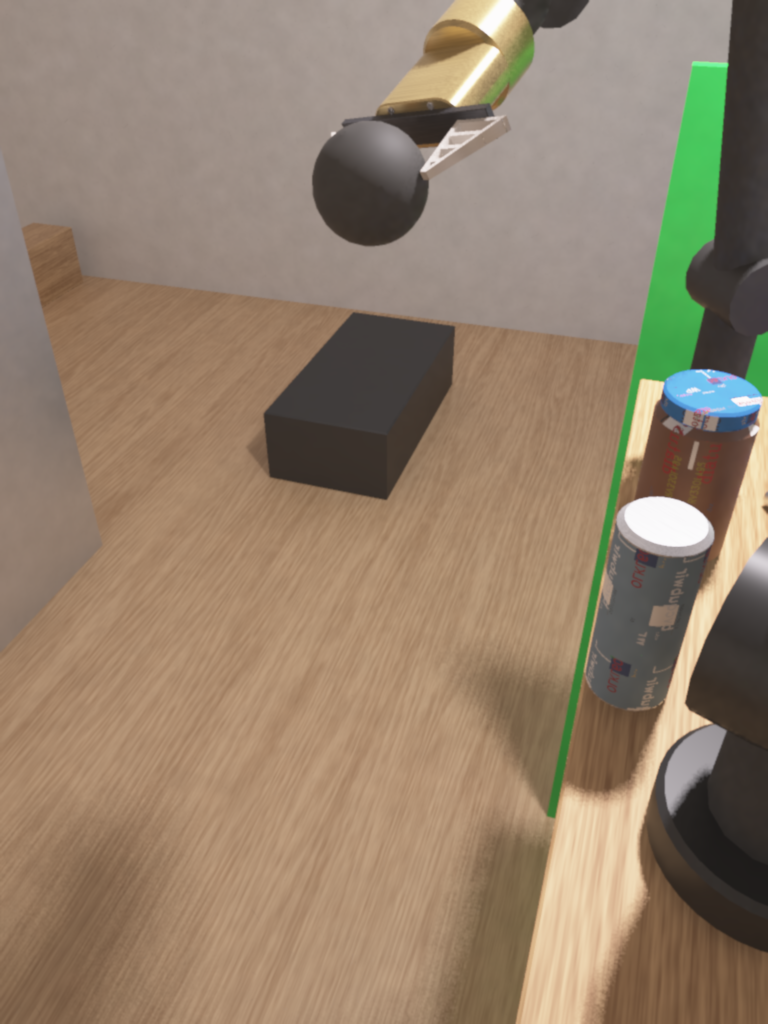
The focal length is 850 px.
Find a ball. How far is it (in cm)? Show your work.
Position in the image: (369, 183)
Edges: (312, 184), (428, 184)
Apparent size = 428 − 312 = 116 px
True size ≈ 7.1 cm
Depth = focal length × true size / apparent size = 850 × 7.1 / 116 = 52.0 cm
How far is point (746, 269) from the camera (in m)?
0.62
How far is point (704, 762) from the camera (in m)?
0.46
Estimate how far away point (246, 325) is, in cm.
318.5
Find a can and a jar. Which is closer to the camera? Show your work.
Can: at (647, 601), depth ≈ 47.8 cm
Jar: at (701, 445), depth ≈ 58.0 cm
Comparison: 47.8 < 58.0
Answer: can
